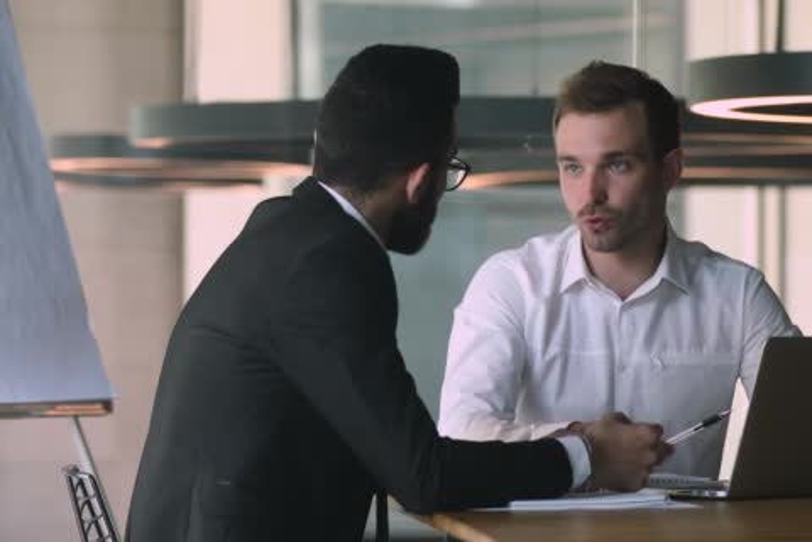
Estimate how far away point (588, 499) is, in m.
4.13
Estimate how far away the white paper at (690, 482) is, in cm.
461.7
